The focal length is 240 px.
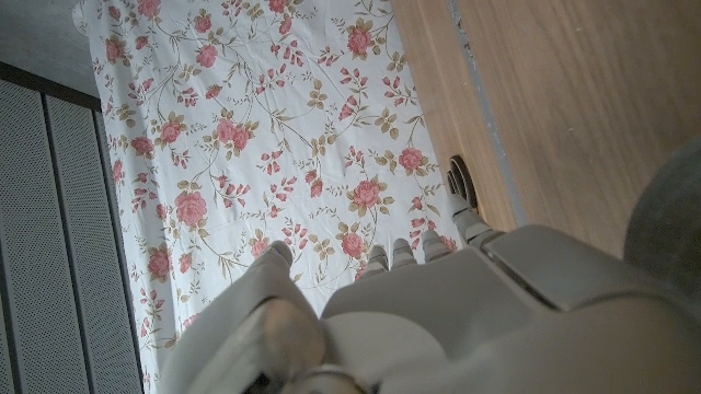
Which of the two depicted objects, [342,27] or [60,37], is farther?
[60,37]

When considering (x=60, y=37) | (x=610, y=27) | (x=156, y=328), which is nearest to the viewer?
(x=610, y=27)

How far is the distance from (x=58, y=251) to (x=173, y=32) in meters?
1.049

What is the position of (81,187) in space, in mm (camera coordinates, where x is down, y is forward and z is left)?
(-69, 1187, 1280)

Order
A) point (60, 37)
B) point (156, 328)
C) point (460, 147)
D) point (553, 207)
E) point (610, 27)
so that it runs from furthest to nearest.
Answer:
1. point (60, 37)
2. point (156, 328)
3. point (460, 147)
4. point (553, 207)
5. point (610, 27)

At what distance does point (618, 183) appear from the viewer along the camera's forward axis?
0.136m

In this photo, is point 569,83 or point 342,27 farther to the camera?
point 342,27

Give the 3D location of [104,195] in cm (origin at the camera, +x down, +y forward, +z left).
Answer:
(-3.7, 125.6, 123.6)

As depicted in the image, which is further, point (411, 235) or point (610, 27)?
point (411, 235)

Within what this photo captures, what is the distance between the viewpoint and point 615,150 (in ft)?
0.438

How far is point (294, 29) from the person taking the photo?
0.615 meters

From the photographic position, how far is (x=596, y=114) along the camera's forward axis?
13.8cm

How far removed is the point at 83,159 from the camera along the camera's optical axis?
48.50 inches

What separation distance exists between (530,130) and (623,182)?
0.256 ft

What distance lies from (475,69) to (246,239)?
1.798 ft

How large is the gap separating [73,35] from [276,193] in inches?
49.43

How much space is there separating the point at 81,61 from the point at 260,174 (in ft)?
4.265

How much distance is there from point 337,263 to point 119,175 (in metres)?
0.659

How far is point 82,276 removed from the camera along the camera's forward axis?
3.582ft

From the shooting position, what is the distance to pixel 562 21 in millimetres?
144

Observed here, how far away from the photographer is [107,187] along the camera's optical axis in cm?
128.1

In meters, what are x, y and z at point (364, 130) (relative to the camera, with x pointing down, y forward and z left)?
(-0.153, 0.560, -0.044)

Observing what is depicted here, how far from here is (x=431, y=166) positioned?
525 millimetres
